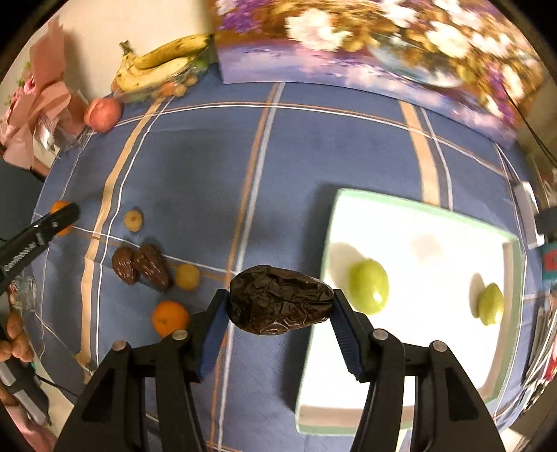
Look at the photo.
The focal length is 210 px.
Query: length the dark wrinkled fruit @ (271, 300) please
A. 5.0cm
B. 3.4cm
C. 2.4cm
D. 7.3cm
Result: A
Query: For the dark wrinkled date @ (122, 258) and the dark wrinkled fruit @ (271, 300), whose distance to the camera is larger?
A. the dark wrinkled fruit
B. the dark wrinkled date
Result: B
